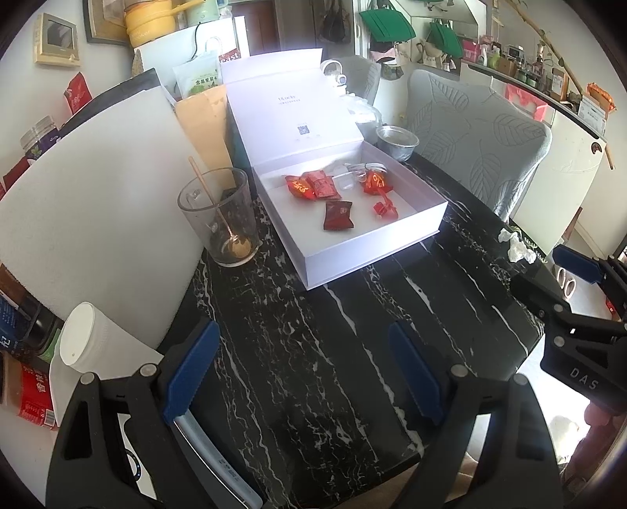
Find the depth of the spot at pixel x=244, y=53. Close to 783 millimetres.
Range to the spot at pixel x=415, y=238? 313 millimetres.
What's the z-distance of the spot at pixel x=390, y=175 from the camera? Around 387 millimetres.
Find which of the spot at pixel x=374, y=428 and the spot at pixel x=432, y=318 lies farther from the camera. The spot at pixel x=432, y=318 is farther.
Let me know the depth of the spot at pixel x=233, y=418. Looks like 189 millimetres.
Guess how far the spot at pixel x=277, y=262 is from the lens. 316 millimetres, roughly.
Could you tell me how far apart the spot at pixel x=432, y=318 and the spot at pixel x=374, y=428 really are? I get 138 millimetres.
